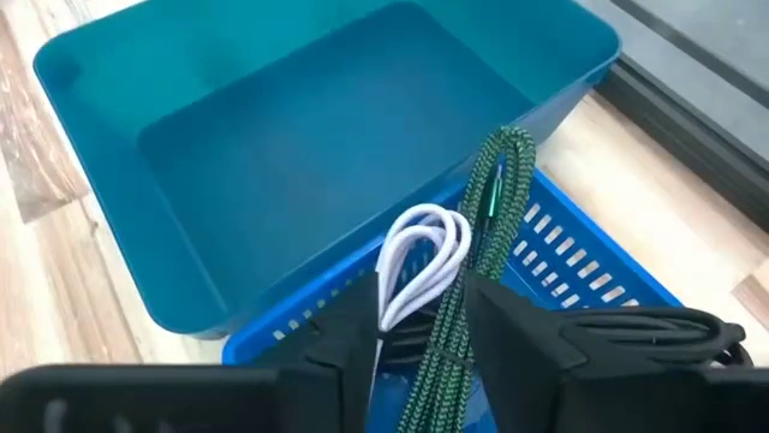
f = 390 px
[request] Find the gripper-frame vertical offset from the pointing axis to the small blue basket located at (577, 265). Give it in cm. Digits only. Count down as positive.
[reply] 2.6
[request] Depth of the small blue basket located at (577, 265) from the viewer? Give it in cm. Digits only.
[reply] 17.7
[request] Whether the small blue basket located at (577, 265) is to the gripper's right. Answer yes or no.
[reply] Yes.
